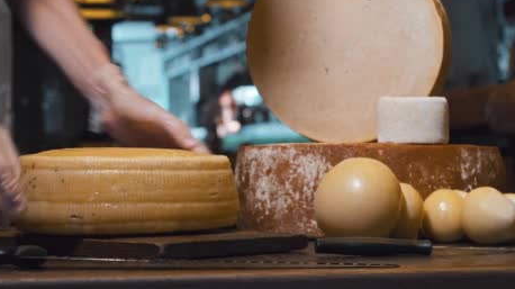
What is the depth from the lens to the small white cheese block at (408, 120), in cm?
130.1
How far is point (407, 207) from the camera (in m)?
1.159
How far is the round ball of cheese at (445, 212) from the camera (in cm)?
119.3
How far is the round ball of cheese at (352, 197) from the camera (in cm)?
109.1
